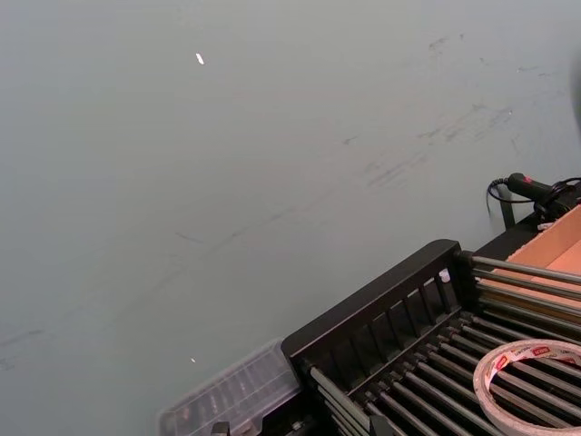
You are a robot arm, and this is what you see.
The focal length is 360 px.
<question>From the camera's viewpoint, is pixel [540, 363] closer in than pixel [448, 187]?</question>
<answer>Yep.</answer>
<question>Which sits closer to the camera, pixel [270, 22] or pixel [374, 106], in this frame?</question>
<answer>pixel [270, 22]</answer>
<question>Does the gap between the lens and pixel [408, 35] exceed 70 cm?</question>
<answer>Nope.</answer>
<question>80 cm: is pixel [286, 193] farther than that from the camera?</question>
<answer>Nope.</answer>
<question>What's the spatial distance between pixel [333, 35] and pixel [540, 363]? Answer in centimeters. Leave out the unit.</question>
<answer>39.8</answer>
